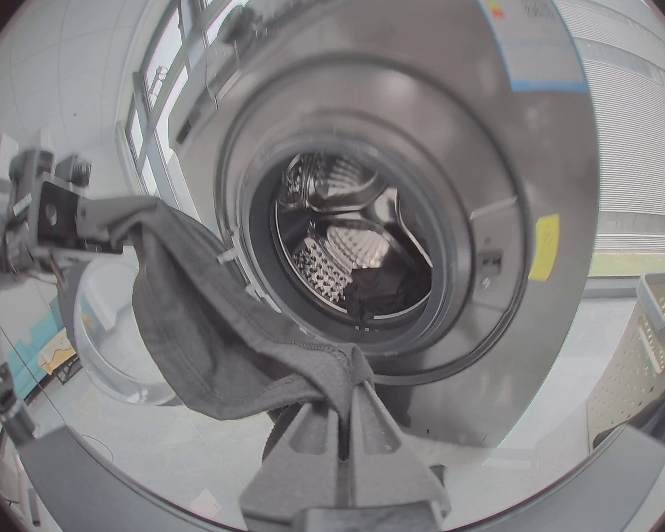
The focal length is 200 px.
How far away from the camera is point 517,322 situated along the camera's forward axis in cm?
15.3

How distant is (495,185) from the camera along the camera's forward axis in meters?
0.12

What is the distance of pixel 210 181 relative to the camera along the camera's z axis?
30.4cm

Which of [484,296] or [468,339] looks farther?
[468,339]

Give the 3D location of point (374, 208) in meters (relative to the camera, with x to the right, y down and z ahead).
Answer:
(0.102, -0.142, 0.486)

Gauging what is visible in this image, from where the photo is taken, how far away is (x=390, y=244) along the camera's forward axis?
1.679 feet

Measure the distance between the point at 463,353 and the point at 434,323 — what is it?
5.8 cm

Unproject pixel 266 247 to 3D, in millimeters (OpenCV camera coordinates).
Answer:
(-119, -34, 358)

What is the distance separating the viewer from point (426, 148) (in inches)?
5.58

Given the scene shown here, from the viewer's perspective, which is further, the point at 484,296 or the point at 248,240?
the point at 248,240

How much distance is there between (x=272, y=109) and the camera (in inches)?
7.41

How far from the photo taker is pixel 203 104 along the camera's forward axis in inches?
8.67

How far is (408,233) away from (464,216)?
328 millimetres

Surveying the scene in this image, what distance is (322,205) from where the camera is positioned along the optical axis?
578mm

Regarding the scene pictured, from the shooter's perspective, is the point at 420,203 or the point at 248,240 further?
the point at 248,240

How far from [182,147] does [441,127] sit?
432 mm

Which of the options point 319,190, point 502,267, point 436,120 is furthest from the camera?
point 319,190

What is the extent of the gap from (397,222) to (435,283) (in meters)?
0.31

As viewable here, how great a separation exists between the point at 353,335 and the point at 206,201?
369 mm

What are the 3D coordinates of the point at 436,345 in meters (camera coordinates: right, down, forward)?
(0.130, 0.100, 0.226)

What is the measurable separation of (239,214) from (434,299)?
1.005 feet

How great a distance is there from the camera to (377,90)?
132 mm

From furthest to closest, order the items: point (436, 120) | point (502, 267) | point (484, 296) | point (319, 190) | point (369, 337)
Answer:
point (319, 190), point (369, 337), point (484, 296), point (502, 267), point (436, 120)
